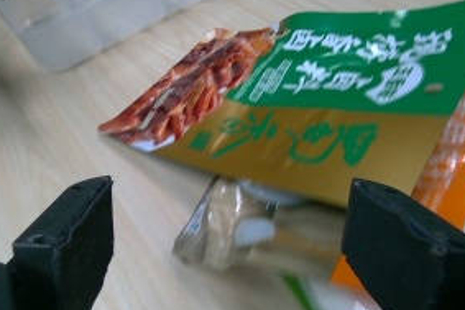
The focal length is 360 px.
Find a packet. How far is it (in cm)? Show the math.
Location: (306, 102)
Opposite edges: (103, 131), (460, 95)
Size in the image = sqrt((460 - 103)**2 + (131 - 95)**2) = 359 px
True size ~ 22.7 cm
Distance from the camera = focal length * true size / size in the image = 360 * 22.7 / 359 = 22.8 cm
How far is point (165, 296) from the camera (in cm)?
20.2
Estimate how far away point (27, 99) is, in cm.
33.8
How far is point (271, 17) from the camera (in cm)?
34.9
